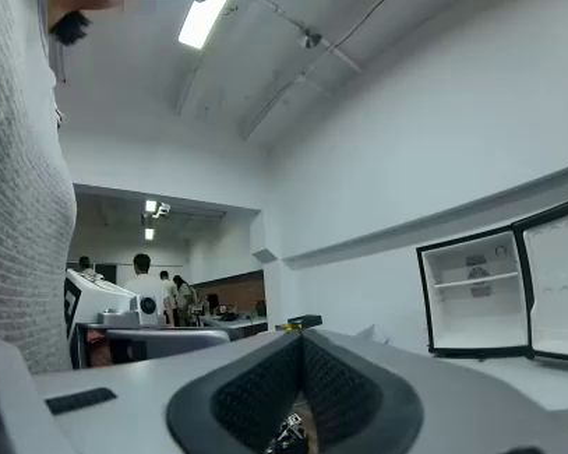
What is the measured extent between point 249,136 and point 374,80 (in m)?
1.868

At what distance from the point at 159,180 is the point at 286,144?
173.6cm

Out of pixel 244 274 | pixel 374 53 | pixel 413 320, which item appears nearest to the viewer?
pixel 413 320

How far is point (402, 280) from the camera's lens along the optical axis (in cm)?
150.5

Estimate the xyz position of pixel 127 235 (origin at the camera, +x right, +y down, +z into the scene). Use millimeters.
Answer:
(-4456, 223, 5353)

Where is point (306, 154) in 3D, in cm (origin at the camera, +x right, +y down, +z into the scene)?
(26.8, -89.3, 252.0)

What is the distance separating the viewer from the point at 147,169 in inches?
87.74

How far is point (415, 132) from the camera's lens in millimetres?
1409

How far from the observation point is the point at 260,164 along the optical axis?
3.136m

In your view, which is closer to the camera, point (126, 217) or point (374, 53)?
point (374, 53)

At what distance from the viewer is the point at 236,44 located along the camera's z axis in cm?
178.1

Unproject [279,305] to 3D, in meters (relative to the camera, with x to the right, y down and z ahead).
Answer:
(-0.060, 0.996, 2.608)

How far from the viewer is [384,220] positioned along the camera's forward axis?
159.6 cm

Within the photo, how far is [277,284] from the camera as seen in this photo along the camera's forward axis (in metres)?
2.711

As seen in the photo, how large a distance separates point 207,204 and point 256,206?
646mm

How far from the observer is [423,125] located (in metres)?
1.350

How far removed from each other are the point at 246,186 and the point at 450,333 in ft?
8.857

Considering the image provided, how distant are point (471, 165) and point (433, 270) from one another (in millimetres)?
836

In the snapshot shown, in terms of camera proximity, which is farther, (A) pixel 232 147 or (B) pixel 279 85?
(A) pixel 232 147

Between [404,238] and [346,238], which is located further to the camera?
[346,238]

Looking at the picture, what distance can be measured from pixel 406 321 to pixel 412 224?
30.37 inches

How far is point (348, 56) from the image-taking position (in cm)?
175.7

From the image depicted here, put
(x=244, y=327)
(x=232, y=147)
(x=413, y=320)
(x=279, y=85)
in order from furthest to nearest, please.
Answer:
(x=232, y=147) → (x=244, y=327) → (x=279, y=85) → (x=413, y=320)
